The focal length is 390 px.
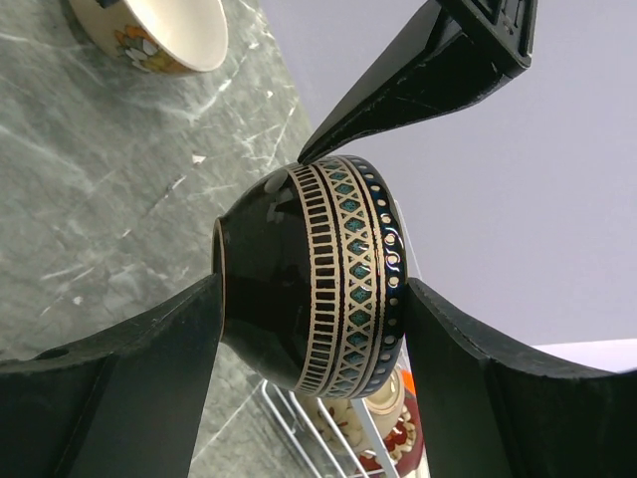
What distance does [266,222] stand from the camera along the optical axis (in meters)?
0.14

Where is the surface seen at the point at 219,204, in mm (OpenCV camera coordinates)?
(-98, -29, 360)

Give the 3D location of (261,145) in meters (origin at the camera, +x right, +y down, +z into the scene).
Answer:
(-0.075, -0.104, 0.451)

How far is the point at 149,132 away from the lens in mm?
297

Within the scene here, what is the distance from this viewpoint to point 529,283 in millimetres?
689

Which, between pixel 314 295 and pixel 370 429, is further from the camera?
pixel 370 429

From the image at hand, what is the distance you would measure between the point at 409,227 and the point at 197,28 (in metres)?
0.47

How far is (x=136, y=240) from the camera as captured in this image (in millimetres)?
268

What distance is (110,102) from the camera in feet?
0.88

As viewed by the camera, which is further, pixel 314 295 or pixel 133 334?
pixel 314 295

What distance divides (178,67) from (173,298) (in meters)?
0.19

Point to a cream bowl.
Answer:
(164, 34)

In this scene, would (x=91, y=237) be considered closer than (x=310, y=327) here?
No

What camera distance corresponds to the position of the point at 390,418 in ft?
1.13

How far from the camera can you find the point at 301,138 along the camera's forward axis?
22.09 inches

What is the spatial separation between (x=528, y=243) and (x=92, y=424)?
27.05 inches

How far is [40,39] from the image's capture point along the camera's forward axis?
231 mm
